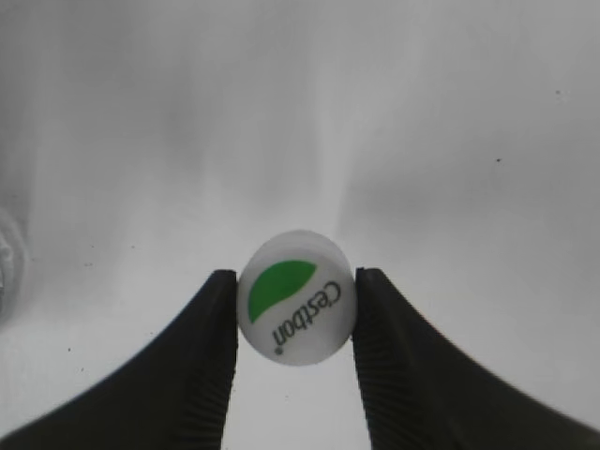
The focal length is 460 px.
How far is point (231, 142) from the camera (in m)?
0.153
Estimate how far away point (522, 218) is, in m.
0.148
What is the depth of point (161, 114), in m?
0.154
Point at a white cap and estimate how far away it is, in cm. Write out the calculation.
Pixel: (295, 296)
Edges: (237, 298), (356, 298)
Size in the image = 356 - 237 = 119 px
Actual size: about 2.8 cm
Distance = focal length * actual size / size in the image = 460 * 2.8 / 119 = 10.8 cm
